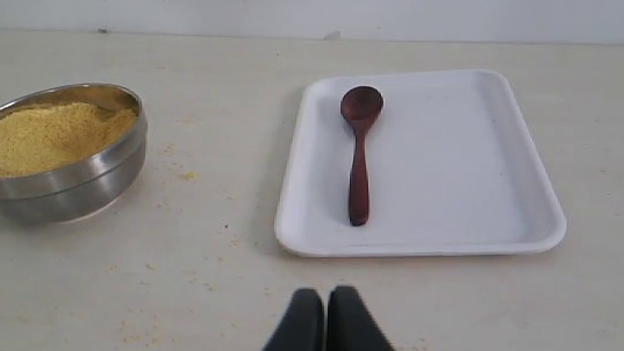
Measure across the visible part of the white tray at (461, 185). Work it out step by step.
Actual size ≈ 19.6 cm
Edge pixels: (287, 166), (539, 160)
Size in the image = √((539 - 287)² + (166 - 160)²) = 252 px
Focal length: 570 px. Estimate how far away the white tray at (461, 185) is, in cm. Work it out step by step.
Depth = focal length × actual size / size in the image = 570 × 19.6 / 252 = 44.3 cm
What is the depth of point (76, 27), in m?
0.779
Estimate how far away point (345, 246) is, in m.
0.390
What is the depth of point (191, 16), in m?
0.723
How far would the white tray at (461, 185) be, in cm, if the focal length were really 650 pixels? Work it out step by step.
Depth = focal length × actual size / size in the image = 650 × 19.6 / 252 = 50.6 cm
